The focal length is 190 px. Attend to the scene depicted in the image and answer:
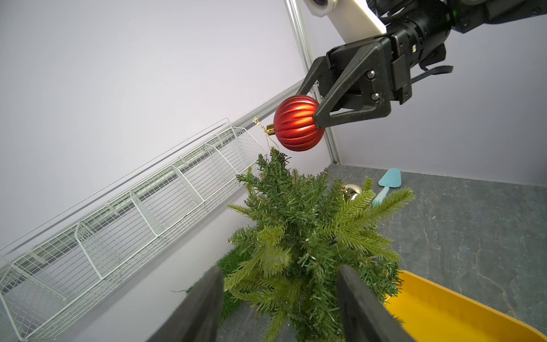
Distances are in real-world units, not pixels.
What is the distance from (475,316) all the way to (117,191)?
2.535ft

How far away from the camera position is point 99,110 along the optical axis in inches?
17.81

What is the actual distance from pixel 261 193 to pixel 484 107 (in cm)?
65.1

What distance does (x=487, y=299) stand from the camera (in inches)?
14.17

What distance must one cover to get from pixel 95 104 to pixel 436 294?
2.655 feet

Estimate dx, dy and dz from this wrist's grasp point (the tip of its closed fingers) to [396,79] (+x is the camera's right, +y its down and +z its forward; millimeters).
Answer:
(110, -127, 80)

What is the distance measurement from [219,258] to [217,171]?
28.9 cm

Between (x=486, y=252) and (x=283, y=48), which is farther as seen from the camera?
(x=283, y=48)

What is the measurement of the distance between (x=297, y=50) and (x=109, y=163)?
0.75 m

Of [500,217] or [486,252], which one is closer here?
[486,252]

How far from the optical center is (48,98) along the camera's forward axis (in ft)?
1.33

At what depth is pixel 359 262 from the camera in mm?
226

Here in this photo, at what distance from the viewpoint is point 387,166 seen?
0.80 meters

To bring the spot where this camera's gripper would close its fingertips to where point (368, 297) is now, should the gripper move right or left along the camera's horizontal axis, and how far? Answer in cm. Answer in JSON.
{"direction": "right", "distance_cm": 3.4}

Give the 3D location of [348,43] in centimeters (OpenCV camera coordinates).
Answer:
(7.5, -12.2, 19.9)

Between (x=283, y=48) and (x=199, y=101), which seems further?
(x=283, y=48)

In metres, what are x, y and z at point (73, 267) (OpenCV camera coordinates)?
(-0.478, 0.217, 0.452)

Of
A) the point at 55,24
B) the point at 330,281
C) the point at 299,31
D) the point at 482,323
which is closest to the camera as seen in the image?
the point at 330,281

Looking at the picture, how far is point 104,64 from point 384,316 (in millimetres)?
644

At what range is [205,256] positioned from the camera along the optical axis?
0.65 m

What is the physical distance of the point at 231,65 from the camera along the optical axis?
2.082 feet

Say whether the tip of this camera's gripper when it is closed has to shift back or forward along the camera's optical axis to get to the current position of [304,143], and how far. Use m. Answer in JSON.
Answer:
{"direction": "forward", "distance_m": 0.092}

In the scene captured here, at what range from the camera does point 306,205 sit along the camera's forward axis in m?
0.28

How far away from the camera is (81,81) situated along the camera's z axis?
0.43m

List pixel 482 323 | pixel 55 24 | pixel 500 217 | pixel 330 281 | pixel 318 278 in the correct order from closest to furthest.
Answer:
pixel 318 278, pixel 330 281, pixel 482 323, pixel 55 24, pixel 500 217

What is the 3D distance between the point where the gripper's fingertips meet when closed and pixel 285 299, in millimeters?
232

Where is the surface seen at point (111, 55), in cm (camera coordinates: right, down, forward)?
(-39.1, -25.1, 45.5)
